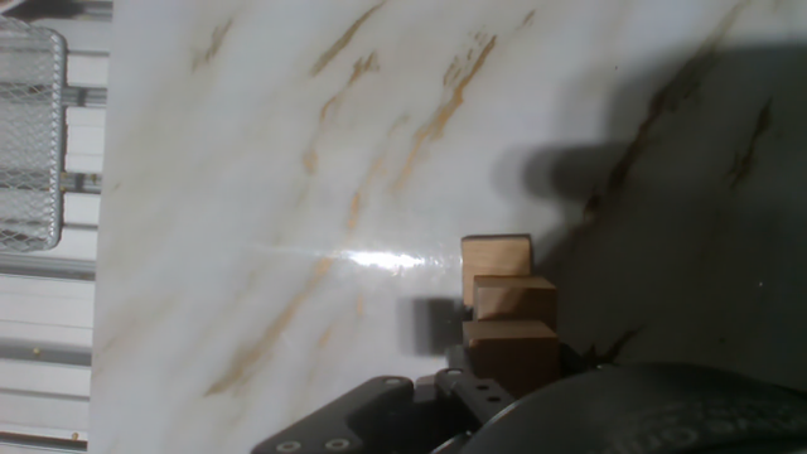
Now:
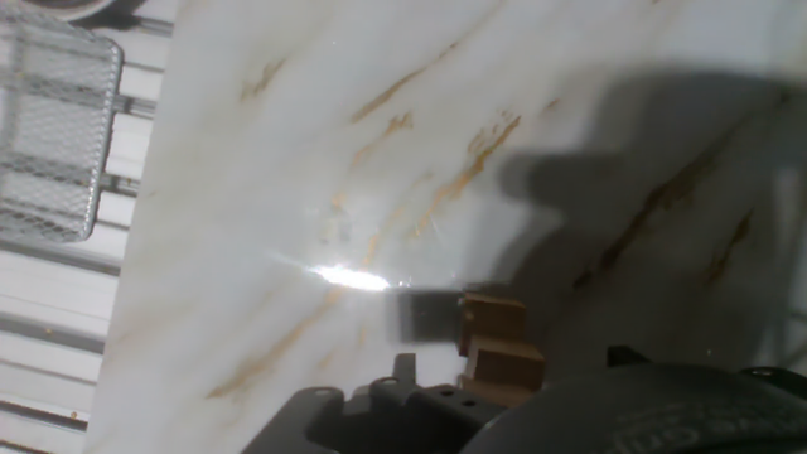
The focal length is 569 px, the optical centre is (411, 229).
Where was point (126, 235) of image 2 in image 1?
[96, 234]
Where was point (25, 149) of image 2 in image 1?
out of view
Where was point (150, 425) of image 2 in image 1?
[151, 433]
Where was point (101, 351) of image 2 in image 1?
[89, 363]
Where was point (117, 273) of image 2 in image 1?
[93, 277]
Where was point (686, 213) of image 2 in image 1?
[697, 113]
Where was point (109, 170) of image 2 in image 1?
[69, 169]
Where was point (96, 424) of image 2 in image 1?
[96, 441]
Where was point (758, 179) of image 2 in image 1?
[772, 62]
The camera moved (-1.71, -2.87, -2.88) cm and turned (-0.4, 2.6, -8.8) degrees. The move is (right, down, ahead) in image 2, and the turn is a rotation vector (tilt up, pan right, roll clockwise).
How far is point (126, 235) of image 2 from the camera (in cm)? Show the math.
Same point in image 1: (96, 234)
Lens distortion: small
Corrected for the turn = (96, 234) rotated by (0.4, -2.6, 8.8) degrees = (65, 179)
Disparity in x = 65 - 126 = -61 px
Pixels from centre = 65 - 411 = -346 px
Depth = (focal length · move right - pixels from centre · move ahead) / disparity = (569 · (-1.71) - (-346) · (-2.88)) / (-61) = (-972.99 - 996.48) / (-61) = -1969.47 / (-61) = 32.3 cm
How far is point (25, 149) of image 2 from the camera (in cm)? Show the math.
Same point in image 1: out of view, so can't triangulate
Depth ≈ 31.9 cm
